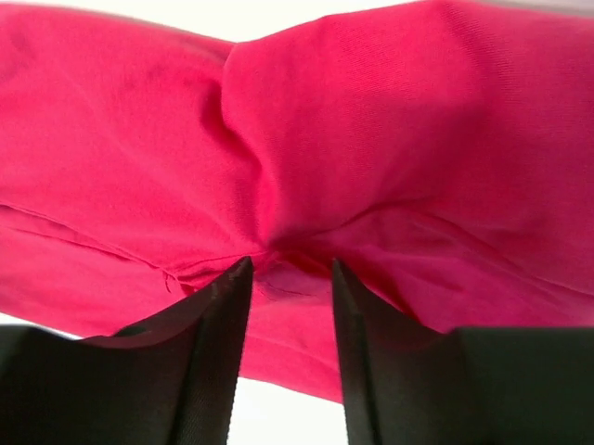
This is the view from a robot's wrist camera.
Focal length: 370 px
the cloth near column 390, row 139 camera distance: 5 inches
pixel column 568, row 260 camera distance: 5 inches
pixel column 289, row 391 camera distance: 10 inches
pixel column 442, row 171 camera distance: 5 inches
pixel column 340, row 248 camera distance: 6 inches
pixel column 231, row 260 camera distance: 7 inches
